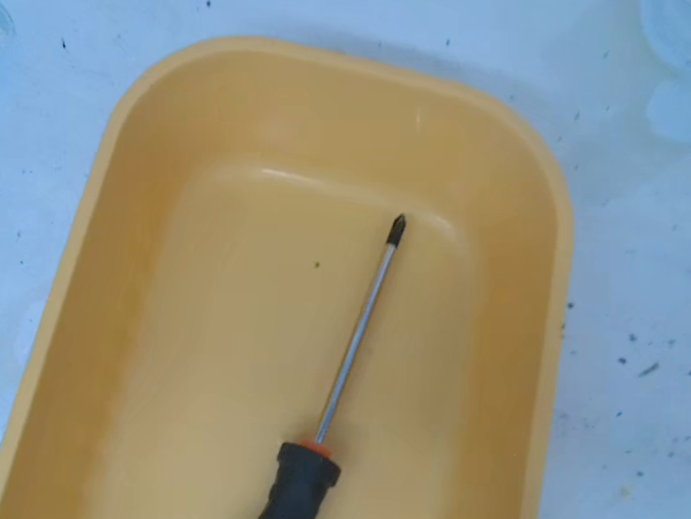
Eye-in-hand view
Say the depth of pixel (153, 488).
(A) 119 mm
(B) 60 mm
(C) 471 mm
(D) 237 mm
Answer: (D) 237 mm
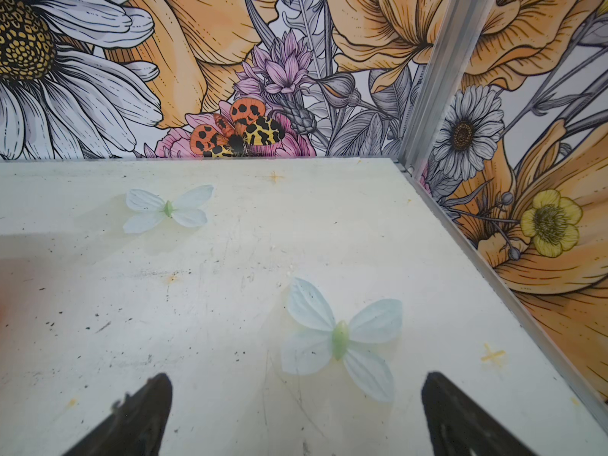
Say the depth of pixel (190, 240).
(A) 269 mm
(B) 127 mm
(C) 87 mm
(D) 185 mm
Answer: (A) 269 mm
